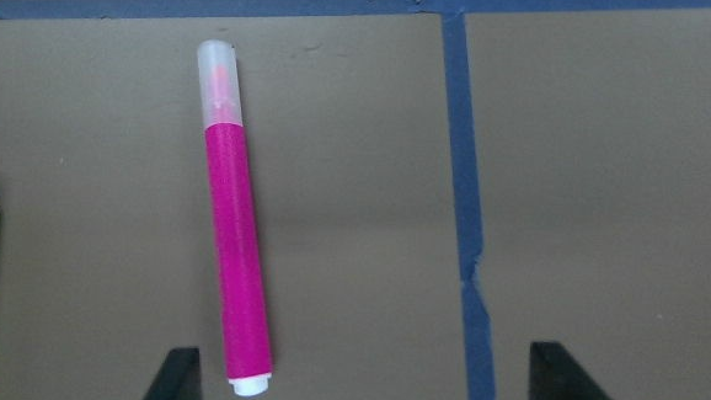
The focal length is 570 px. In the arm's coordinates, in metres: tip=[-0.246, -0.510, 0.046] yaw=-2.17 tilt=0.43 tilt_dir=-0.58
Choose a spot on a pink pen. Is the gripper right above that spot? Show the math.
Pink pen: at (245, 325)
Spot straight below the gripper: (355, 358)
Gap right in the image ≈ -0.038 m
Gap up in the image ≈ 0.011 m
Image right, in the arm's axes = (cos(yaw), sin(yaw)) = (cos(-2.17), sin(-2.17)) = (-0.564, -0.826)
Image up, in the arm's axes = (-sin(yaw), cos(yaw)) = (0.826, -0.564)
Move = gap right × image right + gap up × image up = -0.038 × (-0.564, -0.826) + 0.011 × (0.826, -0.564) = (0.031, 0.025) m
New position = tip + move = (-0.246, -0.510) + (0.031, 0.025) = (-0.215, -0.485) m
Distance to move = √(0.031² + 0.025²) = 0.040 m
Lined up (within 0.02 m)? 0.040 ≥ 0.02, so no
